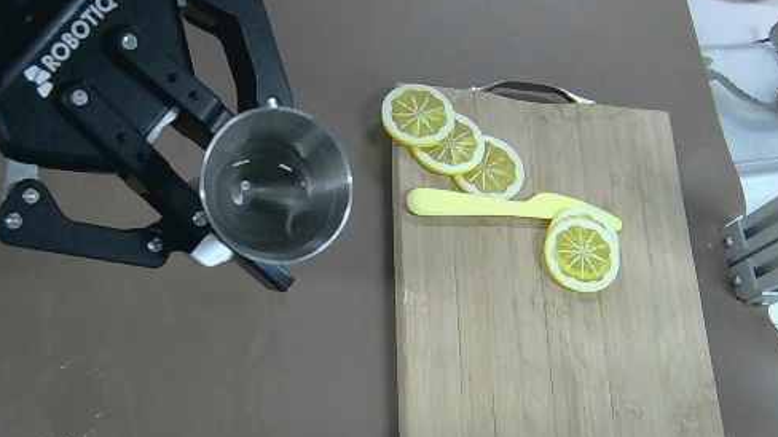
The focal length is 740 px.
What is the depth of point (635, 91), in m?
0.644
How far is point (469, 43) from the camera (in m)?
0.635
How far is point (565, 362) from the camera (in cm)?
53.1
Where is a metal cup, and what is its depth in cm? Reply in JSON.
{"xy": [275, 190], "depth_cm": 26.1}
